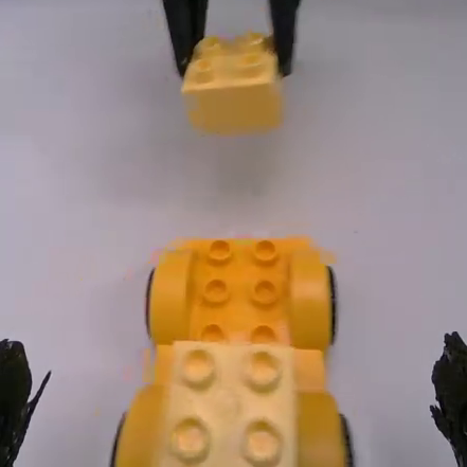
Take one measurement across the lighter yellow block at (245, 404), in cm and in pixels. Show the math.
Actual span ≈ 3.1 cm
Edge pixels: (167, 404), (295, 404)
Span in the image = 295 - 167 = 128 px
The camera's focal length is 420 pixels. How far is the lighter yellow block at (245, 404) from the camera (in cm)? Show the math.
Depth = focal length * actual span / span in the image = 420 * 3.1 / 128 = 10.2 cm
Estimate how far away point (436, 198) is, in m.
0.183
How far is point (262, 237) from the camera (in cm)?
17.7
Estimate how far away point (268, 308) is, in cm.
13.3
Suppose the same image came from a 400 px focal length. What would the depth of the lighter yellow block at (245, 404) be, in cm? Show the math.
Depth = focal length * actual span / span in the image = 400 * 3.1 / 128 = 9.7 cm
